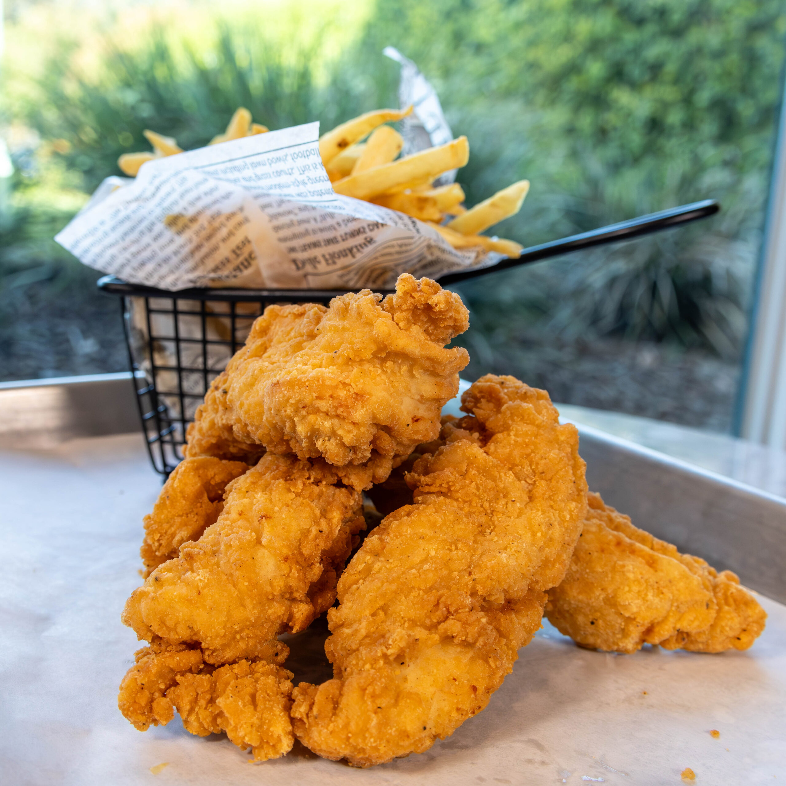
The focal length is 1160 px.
**Question:** How far does the camera sit from the basket handle at (x=597, y=236)?
**Answer:** Around 43.4 cm.

**Question:** The length of the black metal basket at (x=226, y=322) is what?
**Answer:** Around 23.4 cm.

**Question:** The length of the basket handle at (x=597, y=236) is what?
**Answer:** Around 10.9 cm.

**Question:** Please tell me the depth of the black metal basket at (x=226, y=322) as seen from the camera.
**Answer:** Around 45.8 cm.

**Question:** What's the real length of the pile of french fries at (x=385, y=175), longest dimension?
**Answer:** Around 14.8 cm.

